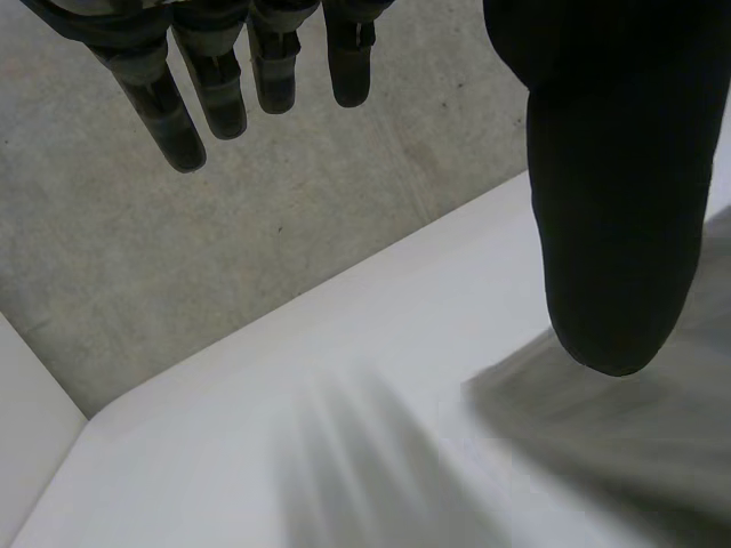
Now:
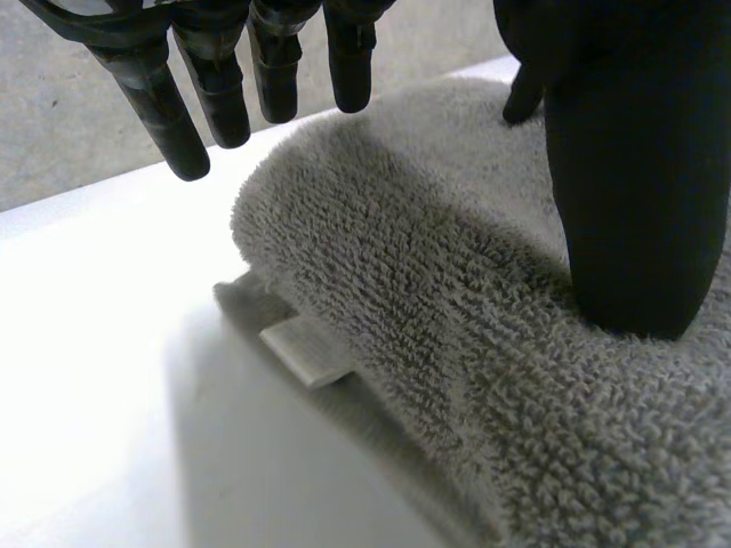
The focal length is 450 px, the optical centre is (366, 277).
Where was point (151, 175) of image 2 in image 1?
[362, 274]
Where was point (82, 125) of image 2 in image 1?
[300, 242]
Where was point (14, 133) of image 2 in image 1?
[253, 259]
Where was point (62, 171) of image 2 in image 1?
[287, 284]
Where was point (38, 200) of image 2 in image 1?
[271, 311]
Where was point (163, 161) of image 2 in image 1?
[364, 260]
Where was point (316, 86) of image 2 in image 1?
[482, 168]
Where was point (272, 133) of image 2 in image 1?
[453, 218]
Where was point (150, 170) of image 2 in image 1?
[357, 270]
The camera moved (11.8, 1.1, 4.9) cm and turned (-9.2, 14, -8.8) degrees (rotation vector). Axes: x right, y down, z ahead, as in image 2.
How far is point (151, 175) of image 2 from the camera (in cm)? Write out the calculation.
Match in image 1: (362, 274)
Lens distortion: small
With the camera's turn undone = (362, 274) rotated by (9.2, -14, 8.8) degrees = (255, 190)
Parallax in x = 255 − 151 = 104 px
Pixels from centre = 255 − 366 = -111 px
Depth = (focal length × move right − pixels from centre × move ahead) ÷ parallax = (450 × 11.8 − (-111) × 4.9) ÷ 104 = (5310 − (-543.9)) ÷ 104 = 5853.9 ÷ 104 = 56.3 cm
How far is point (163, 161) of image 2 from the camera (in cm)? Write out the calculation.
Match in image 1: (364, 260)
Lens distortion: small
With the camera's turn undone = (364, 260) rotated by (9.2, -14, 8.8) degrees = (259, 176)
Parallax in x = 259 − 163 = 96 px
Pixels from centre = 259 − 366 = -107 px
Depth = (focal length × move right − pixels from centre × move ahead) ÷ parallax = (450 × 11.8 − (-107) × 4.9) ÷ 96 = (5310 − (-524.3)) ÷ 96 = 5834.3 ÷ 96 = 60.8 cm
